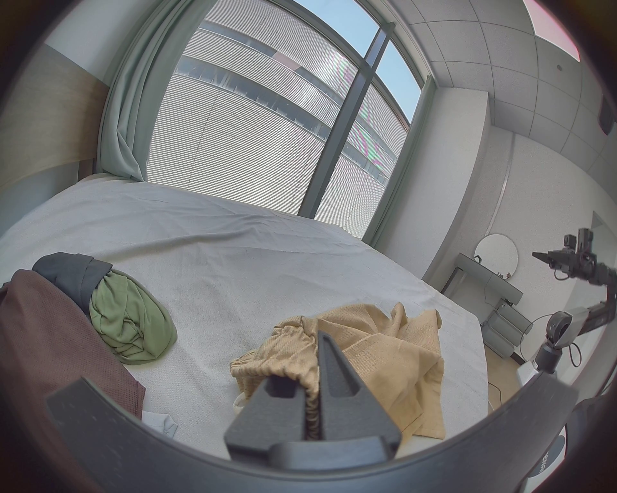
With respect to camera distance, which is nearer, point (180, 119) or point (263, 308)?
point (263, 308)

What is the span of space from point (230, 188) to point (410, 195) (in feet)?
6.48

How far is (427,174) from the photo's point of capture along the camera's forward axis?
1661 mm

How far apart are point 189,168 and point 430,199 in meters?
2.33

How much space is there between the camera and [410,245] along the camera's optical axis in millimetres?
1804

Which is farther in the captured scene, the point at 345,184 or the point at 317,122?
the point at 345,184

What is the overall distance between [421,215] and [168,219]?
222.3 centimetres

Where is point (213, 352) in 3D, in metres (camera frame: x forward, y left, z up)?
(0.180, 0.126, -0.140)

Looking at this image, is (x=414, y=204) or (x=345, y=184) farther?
(x=414, y=204)

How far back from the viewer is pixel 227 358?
0.18 metres

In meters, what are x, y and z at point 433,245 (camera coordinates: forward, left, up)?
(1.627, -1.425, 0.022)

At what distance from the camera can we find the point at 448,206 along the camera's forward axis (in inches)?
59.34

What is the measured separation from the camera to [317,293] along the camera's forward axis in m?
0.41

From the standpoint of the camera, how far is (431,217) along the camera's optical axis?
164.4 cm

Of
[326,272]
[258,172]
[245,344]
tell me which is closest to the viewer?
[245,344]

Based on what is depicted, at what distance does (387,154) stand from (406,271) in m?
1.47

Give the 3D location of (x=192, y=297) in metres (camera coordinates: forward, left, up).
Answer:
(0.243, 0.199, -0.086)

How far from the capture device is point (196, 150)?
815 mm

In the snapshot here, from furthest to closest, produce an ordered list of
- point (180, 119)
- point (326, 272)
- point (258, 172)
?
point (258, 172) → point (180, 119) → point (326, 272)

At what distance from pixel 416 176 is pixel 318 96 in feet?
4.84

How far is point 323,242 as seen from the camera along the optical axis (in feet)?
2.92

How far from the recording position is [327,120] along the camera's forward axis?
1237 mm

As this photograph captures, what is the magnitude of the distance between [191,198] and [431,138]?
2.60 m
